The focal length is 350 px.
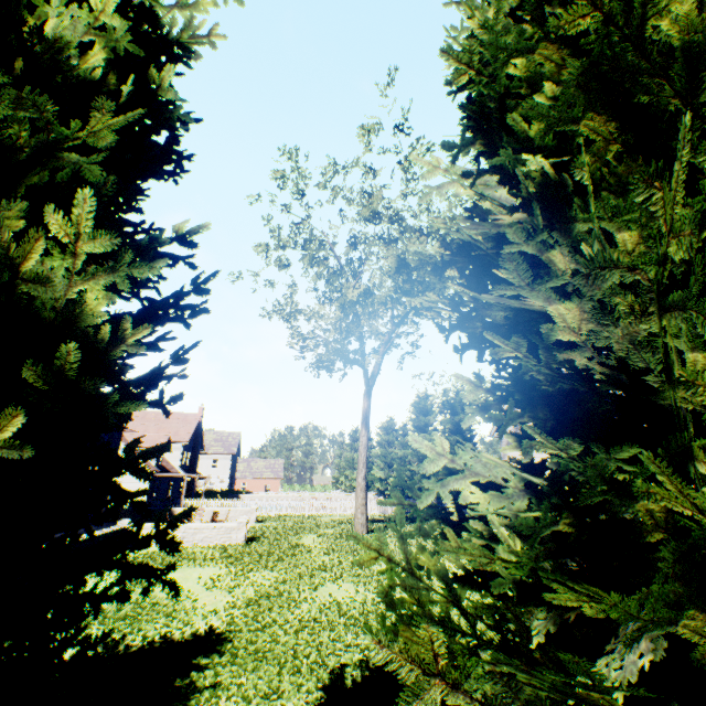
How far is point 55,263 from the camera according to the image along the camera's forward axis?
4.99ft

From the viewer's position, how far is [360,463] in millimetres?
21172

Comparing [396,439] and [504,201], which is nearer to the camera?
[504,201]

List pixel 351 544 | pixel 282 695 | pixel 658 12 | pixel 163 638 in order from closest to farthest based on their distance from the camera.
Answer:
pixel 658 12 → pixel 282 695 → pixel 163 638 → pixel 351 544

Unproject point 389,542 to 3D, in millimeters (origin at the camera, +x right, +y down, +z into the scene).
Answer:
(1803, 9228, 17219)

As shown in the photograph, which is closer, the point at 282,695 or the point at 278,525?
the point at 282,695

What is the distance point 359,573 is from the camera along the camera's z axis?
466 inches

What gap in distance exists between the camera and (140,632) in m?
7.88

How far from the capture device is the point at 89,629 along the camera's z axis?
26.0 feet

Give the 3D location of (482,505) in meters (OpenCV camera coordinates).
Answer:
(1.10, 1.29, 2.99)

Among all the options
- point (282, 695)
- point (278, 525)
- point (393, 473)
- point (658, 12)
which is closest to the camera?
point (658, 12)

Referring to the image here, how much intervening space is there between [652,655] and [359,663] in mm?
7226

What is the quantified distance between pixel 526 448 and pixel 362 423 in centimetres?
2029

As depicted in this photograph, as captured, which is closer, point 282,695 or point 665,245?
point 665,245

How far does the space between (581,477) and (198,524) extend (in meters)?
17.7

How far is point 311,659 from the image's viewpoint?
23.5 ft

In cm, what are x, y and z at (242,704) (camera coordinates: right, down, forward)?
(-186, 590, 593)

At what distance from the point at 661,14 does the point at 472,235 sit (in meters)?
1.73

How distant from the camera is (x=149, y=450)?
247 centimetres

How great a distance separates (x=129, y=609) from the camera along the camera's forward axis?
29.5 ft

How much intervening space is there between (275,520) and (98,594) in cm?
2663

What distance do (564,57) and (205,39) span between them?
126 inches

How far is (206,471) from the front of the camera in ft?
192
